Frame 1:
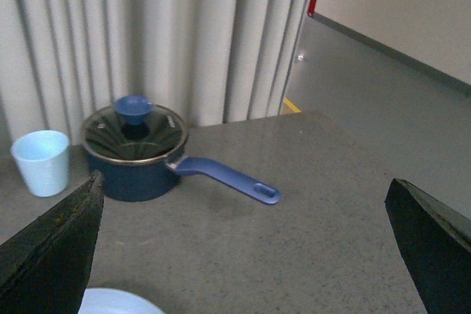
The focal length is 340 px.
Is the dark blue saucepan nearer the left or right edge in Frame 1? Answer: left
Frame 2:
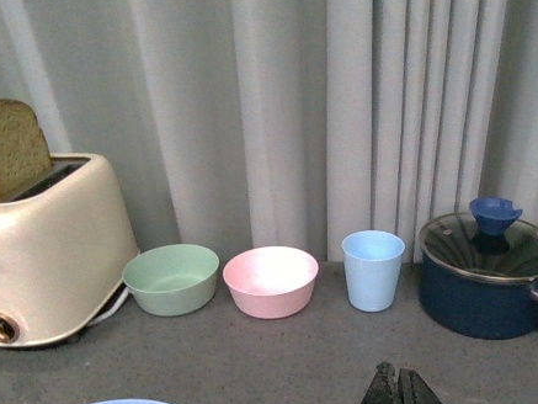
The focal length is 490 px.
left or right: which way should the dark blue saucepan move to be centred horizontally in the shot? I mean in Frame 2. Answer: left
